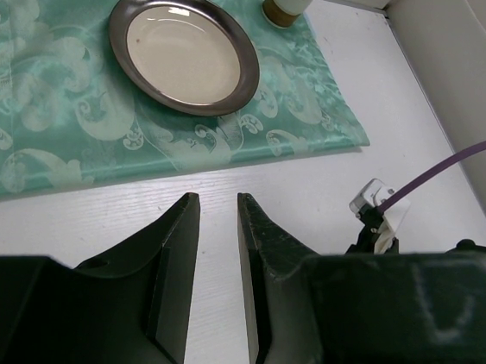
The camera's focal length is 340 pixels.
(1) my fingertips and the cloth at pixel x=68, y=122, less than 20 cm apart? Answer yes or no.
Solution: no
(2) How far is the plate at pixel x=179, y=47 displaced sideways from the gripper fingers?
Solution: left: 6.5 cm
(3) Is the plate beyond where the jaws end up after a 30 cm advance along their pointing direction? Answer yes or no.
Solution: yes
